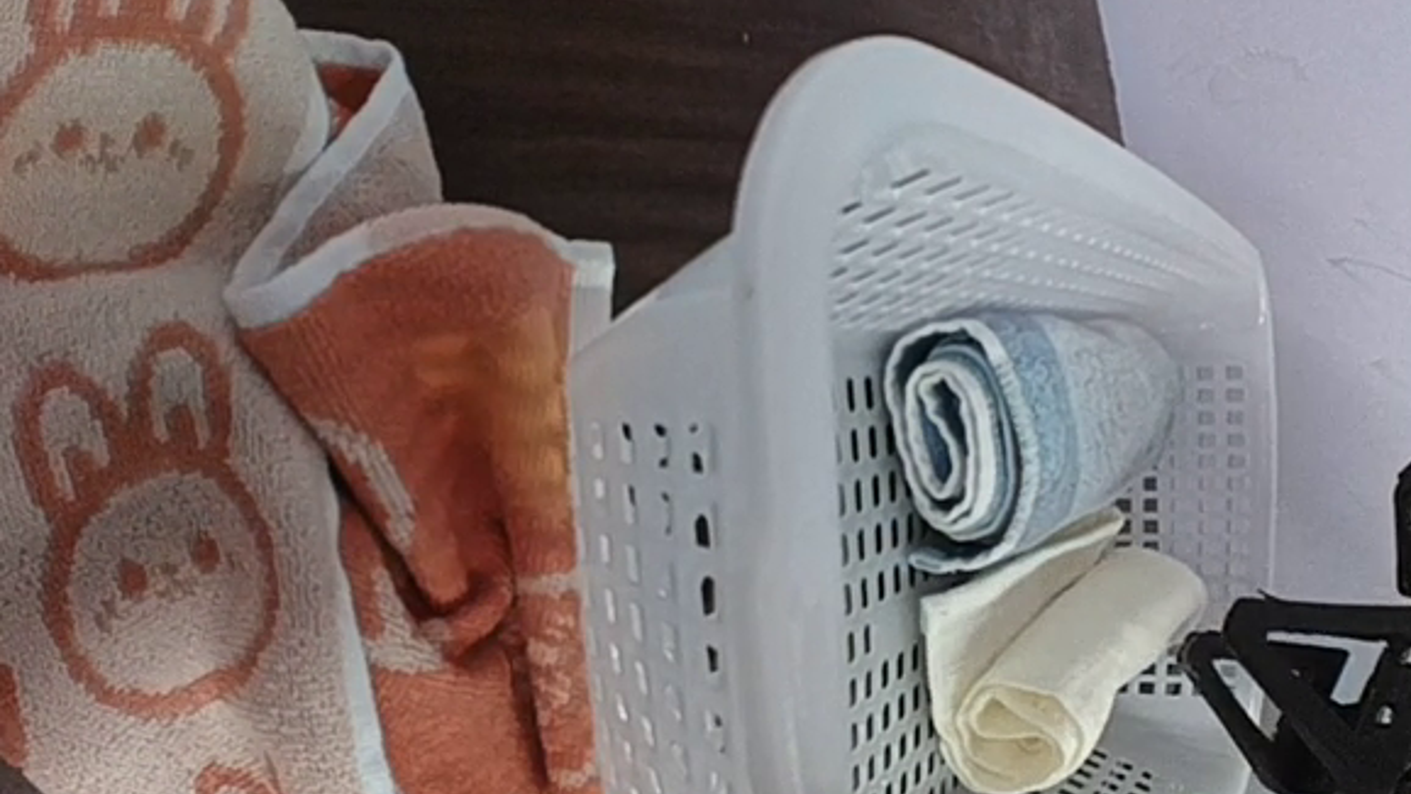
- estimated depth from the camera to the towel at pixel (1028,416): 9.5 inches.
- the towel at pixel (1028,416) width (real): 2.9 inches.
